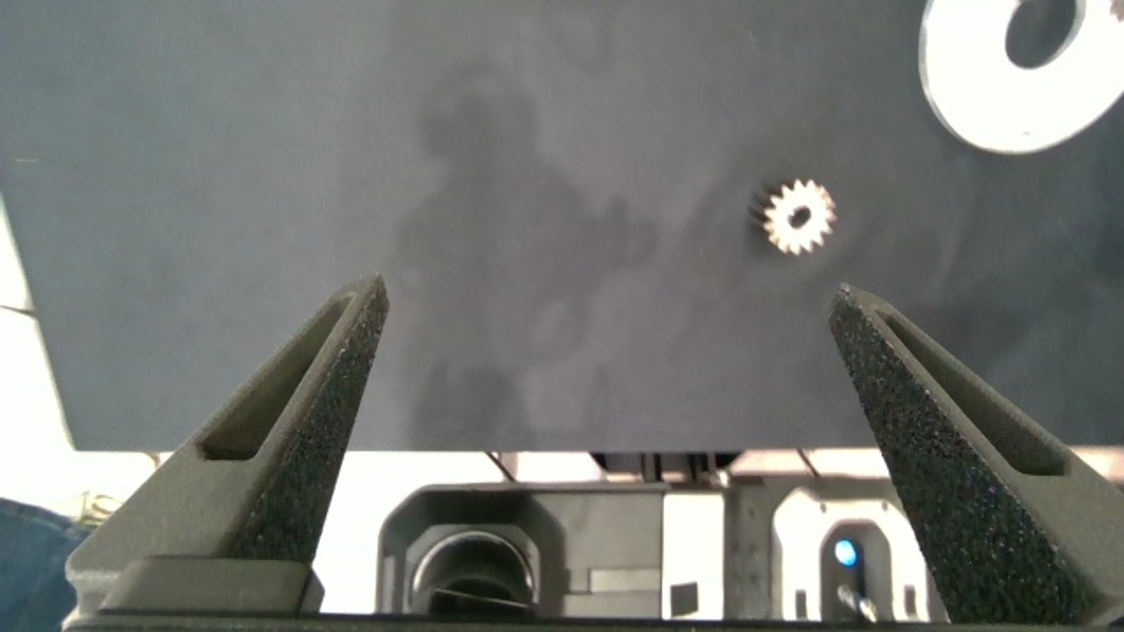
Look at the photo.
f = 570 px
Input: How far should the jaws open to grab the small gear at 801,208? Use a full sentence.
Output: The real-world width of the small gear at 801,208 is close to 1.7 inches.
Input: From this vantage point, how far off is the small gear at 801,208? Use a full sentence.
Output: The camera depth at the small gear at 801,208 is 13.3 inches.
